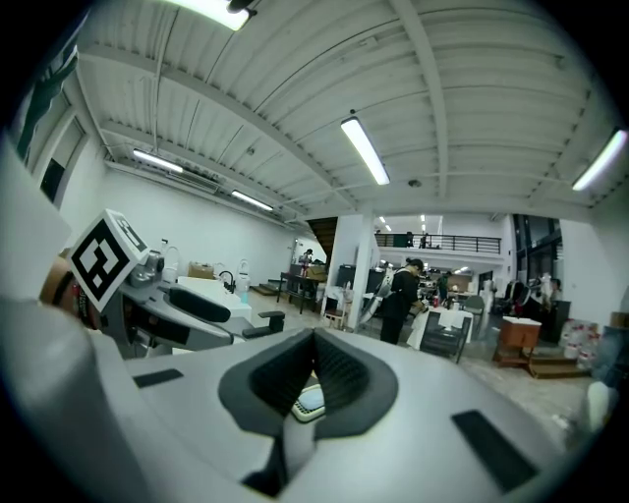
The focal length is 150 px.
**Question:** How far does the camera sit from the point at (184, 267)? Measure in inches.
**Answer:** Approximately 131 inches.

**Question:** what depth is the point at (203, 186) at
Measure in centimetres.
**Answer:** The point at (203, 186) sits about 303 centimetres away.

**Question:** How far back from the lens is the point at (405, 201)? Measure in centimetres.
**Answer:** Maybe 272 centimetres.

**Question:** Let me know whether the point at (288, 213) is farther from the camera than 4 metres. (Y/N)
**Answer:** Y.

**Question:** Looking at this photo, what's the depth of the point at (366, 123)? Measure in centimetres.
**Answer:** 138 centimetres from the camera.

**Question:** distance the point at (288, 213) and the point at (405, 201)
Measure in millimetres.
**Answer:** roughly 3442 millimetres

